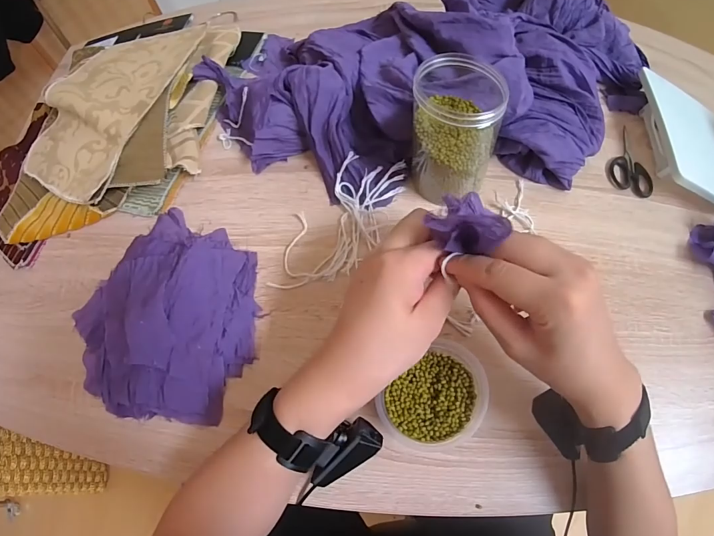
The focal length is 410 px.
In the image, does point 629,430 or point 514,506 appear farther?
point 514,506

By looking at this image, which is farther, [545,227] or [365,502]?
[545,227]

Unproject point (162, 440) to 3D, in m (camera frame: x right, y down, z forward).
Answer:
(-0.203, 0.177, 0.368)

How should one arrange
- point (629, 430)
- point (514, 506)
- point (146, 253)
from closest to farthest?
point (629, 430) < point (514, 506) < point (146, 253)

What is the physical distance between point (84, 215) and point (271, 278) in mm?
284

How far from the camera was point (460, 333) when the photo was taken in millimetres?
386

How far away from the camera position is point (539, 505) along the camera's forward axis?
1.054 feet

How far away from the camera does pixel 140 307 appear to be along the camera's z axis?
1.224ft

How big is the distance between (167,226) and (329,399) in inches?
12.07

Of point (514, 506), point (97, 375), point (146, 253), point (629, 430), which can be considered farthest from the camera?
point (146, 253)

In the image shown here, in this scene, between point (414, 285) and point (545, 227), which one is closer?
point (414, 285)

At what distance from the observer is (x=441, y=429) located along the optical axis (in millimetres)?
320

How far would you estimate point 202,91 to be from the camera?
1.638 ft

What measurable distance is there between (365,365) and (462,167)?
8.34 inches

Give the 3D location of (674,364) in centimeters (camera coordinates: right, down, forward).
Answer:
(36.0, 9.4, 35.1)

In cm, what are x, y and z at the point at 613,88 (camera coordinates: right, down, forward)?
(37.4, -27.1, 47.4)

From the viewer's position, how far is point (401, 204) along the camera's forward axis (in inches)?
17.29

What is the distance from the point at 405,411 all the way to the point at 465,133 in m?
0.263

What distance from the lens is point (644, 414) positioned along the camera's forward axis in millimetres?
242

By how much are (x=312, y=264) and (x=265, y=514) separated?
24.9 cm

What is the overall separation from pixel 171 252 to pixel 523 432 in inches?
16.41

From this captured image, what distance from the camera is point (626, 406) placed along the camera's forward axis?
0.778 ft

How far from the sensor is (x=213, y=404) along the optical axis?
1.226 ft
